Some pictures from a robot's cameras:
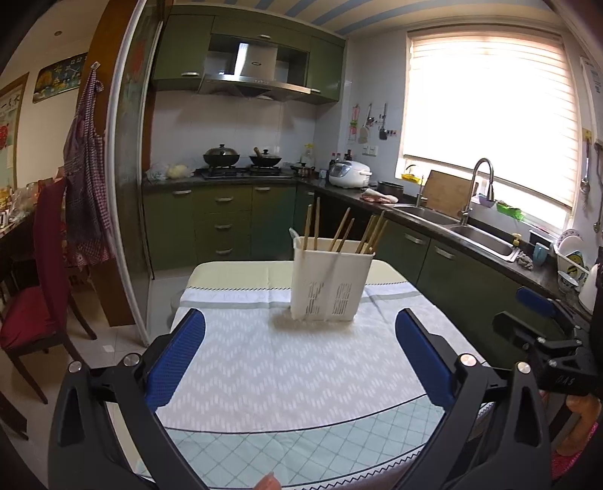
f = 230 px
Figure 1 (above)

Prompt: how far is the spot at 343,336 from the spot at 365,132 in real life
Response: 1.98 m

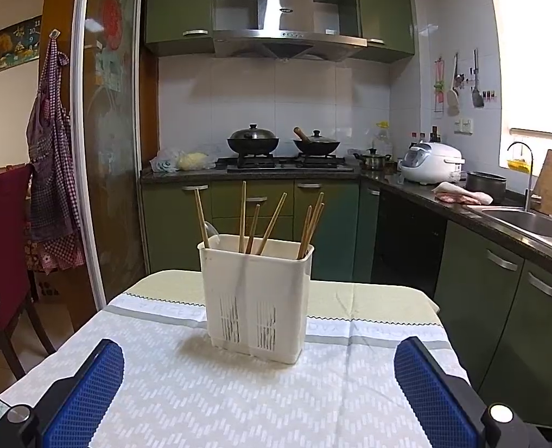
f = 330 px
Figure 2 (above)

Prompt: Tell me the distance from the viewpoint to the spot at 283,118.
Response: 2.33 m

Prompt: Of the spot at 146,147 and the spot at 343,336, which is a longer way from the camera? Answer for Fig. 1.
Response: The spot at 146,147

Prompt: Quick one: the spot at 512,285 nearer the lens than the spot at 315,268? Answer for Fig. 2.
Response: Yes

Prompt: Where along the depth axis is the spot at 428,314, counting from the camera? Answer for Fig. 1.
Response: 0.49 m

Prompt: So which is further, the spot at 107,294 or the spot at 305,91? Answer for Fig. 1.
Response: The spot at 305,91

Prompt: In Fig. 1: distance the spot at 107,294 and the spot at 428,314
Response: 1.56 m

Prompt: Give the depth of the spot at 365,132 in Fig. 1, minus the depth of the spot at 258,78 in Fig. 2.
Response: -0.36 m

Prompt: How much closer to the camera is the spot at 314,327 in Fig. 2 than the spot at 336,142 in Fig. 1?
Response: 1.60 m

